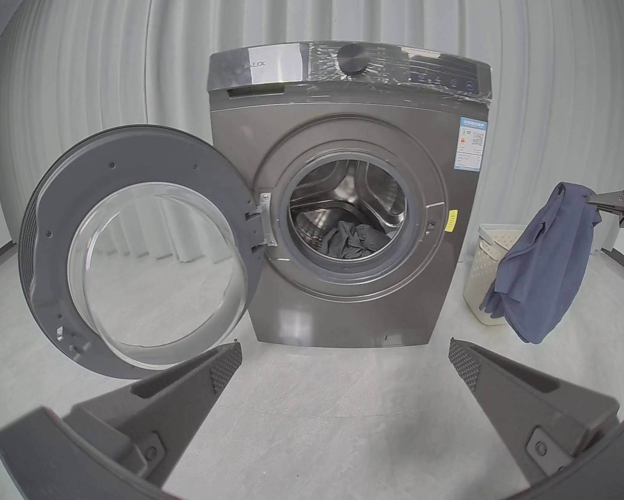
Query: Can you tell how far the surface at (529, 137) is from the camera, in metres?
Result: approximately 0.714 m
Query: Depth to the surface at (257, 144), please. Report lengths in metres.
Result: approximately 0.417 m
Query: Is the surface at (318, 286) less than 0.2 m away from where the picture was taken?
Result: nope
Query: Estimate depth: the surface at (175, 258). Report lengths in metres.
Result: approximately 1.178 m
Query: The surface at (519, 221) — depth, in metres?
Result: approximately 0.915 m
